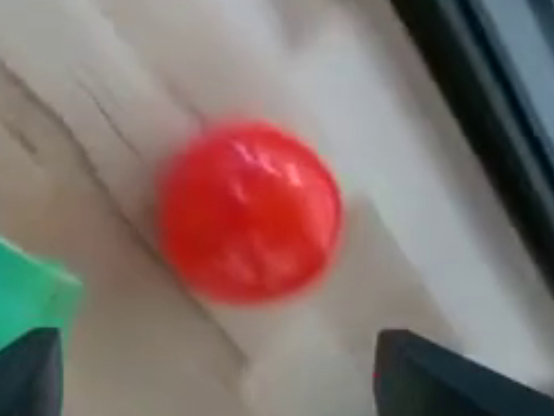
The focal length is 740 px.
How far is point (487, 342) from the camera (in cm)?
30.3
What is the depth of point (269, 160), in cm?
20.4
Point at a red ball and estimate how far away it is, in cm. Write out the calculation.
Pixel: (250, 210)
Edge pixels: (157, 213), (341, 213)
Apparent size = 341 - 157 = 184 px
Physical size ≈ 5.3 cm
Distance = focal length * physical size / apparent size = 740 * 5.3 / 184 = 21.3 cm
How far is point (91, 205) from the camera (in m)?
0.219
